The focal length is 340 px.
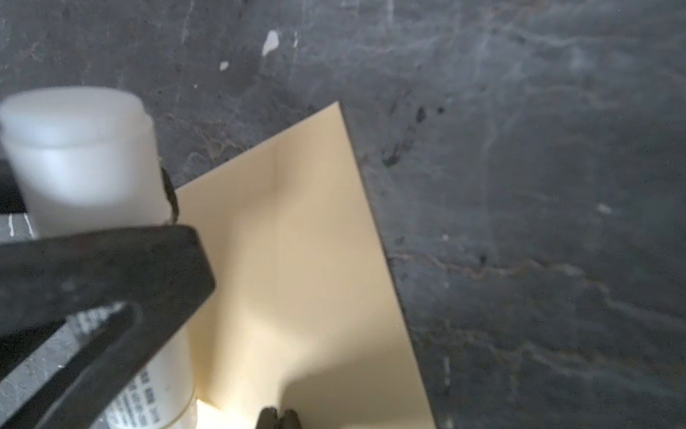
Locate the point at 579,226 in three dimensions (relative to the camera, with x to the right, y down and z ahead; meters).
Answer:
(0.043, 0.002, 0.073)

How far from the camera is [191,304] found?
2.43 inches

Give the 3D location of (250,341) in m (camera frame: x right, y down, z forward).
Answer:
(-0.029, 0.036, 0.098)

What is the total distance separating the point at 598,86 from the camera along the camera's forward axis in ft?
0.233

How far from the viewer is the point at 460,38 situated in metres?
0.078

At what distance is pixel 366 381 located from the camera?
86 mm

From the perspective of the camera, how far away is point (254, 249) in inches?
3.77

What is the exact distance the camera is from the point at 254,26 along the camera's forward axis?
0.093 m

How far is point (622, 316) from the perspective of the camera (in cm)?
7.1

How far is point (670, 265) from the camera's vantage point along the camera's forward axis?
0.069m

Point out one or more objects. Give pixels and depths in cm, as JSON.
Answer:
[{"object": "envelope", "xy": [316, 269], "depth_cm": 9.0}, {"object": "white glue stick", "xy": [81, 163], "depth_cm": 4.6}]

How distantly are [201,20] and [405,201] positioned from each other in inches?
3.12

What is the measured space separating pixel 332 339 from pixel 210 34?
0.090 metres

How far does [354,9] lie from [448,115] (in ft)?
0.108

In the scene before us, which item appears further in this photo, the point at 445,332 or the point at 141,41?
the point at 141,41

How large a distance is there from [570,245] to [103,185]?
0.085 metres

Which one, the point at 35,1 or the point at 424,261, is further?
the point at 35,1
